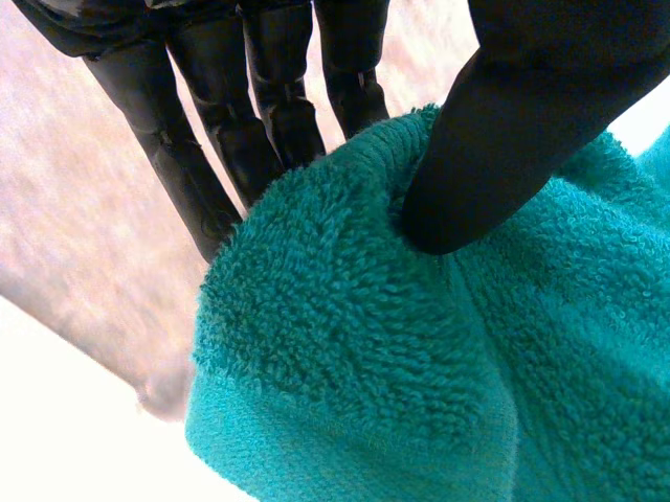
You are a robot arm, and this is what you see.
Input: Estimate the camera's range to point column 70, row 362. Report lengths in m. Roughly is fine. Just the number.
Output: 0.49
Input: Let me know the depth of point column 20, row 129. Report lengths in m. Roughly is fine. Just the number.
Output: 0.46
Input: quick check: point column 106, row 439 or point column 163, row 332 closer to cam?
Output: point column 106, row 439
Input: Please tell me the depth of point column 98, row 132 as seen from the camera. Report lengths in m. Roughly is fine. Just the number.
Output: 0.49
